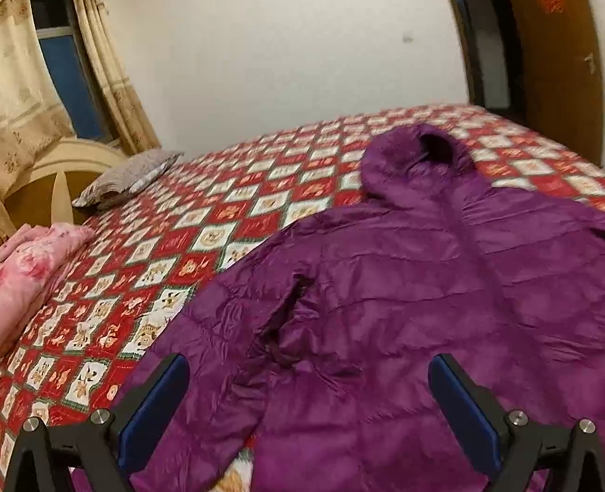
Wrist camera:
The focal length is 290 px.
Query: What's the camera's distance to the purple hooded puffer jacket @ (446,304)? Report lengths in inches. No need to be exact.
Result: 9 inches.
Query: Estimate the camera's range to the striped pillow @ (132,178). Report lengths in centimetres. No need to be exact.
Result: 119 centimetres.
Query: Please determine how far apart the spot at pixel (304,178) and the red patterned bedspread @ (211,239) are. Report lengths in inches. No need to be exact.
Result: 10 inches.
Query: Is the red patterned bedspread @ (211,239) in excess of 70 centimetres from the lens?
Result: No.
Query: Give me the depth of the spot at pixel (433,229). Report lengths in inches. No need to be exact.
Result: 14 inches.
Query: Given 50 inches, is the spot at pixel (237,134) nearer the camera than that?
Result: No.
